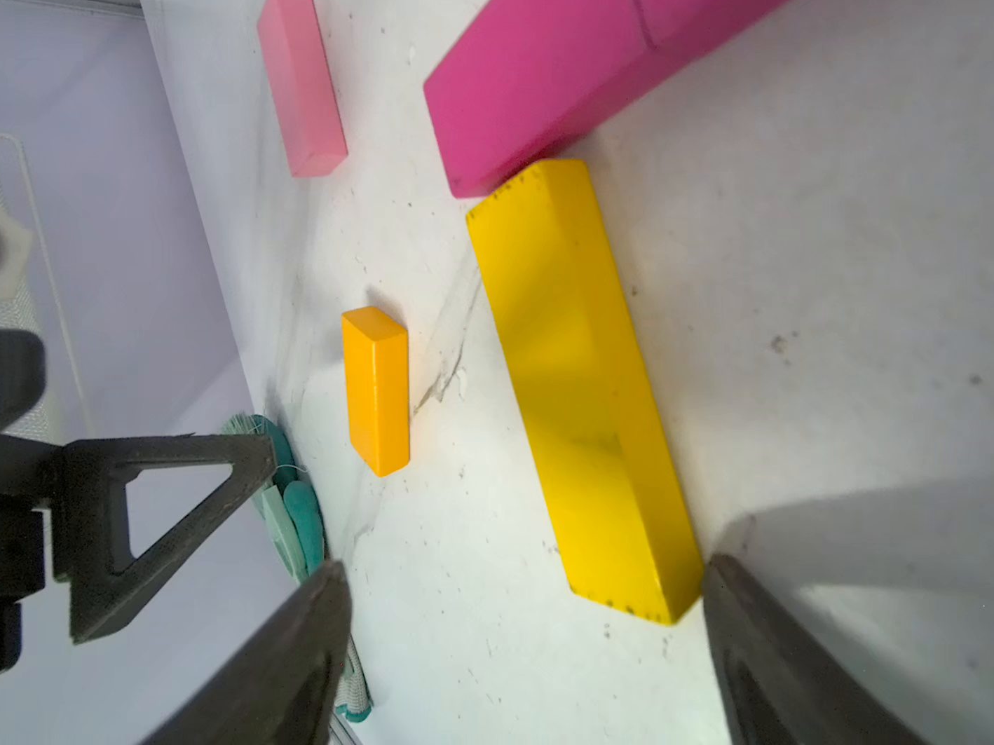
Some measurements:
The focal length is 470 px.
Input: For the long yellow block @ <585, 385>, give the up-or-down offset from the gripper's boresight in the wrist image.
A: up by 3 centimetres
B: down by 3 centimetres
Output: A: up by 3 centimetres
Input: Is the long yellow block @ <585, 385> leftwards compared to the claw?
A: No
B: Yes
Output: A: No
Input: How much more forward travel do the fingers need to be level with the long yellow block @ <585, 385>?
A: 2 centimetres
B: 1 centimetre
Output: A: 2 centimetres
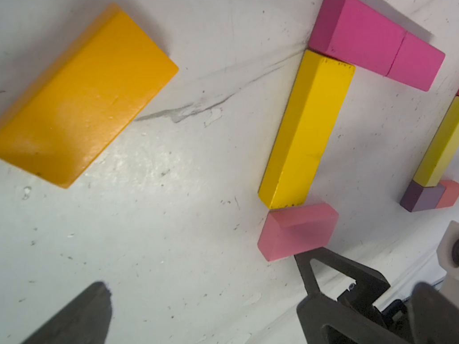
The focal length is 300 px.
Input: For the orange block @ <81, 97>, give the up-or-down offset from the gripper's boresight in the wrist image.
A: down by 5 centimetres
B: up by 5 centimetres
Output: B: up by 5 centimetres
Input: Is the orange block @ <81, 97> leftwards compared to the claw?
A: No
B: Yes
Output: B: Yes
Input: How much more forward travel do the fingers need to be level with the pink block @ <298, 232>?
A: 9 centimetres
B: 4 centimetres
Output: A: 9 centimetres
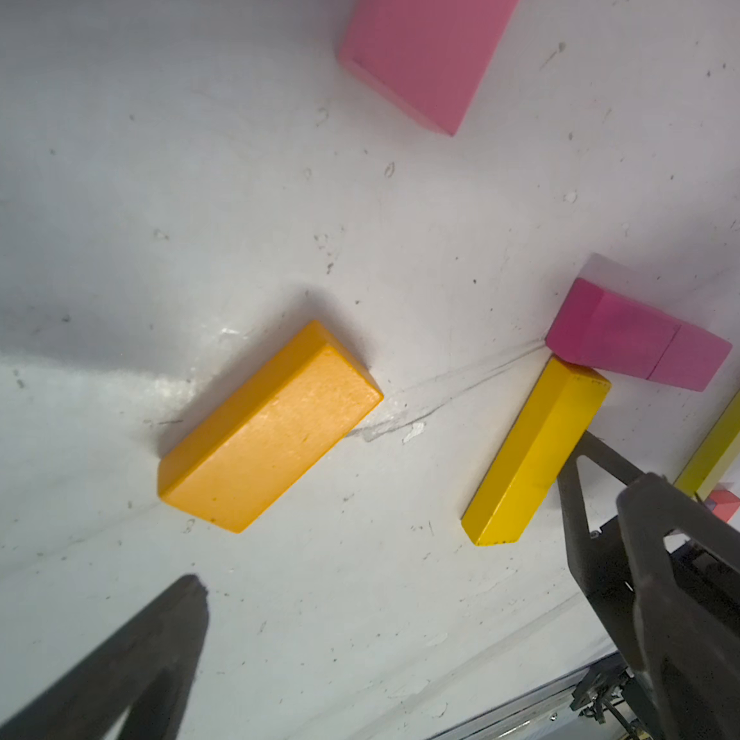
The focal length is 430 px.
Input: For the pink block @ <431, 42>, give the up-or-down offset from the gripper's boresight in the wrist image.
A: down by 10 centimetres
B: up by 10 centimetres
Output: B: up by 10 centimetres
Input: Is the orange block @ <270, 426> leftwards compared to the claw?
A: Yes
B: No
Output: A: Yes
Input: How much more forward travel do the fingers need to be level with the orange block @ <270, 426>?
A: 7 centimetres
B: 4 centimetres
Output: B: 4 centimetres
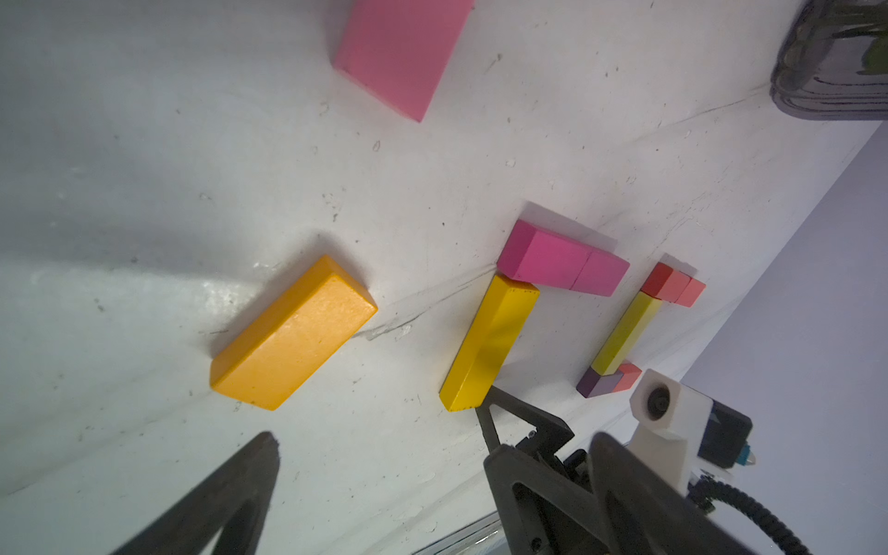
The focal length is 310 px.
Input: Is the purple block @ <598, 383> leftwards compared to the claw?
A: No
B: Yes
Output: A: No
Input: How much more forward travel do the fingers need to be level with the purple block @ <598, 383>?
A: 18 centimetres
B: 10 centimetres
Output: A: 18 centimetres
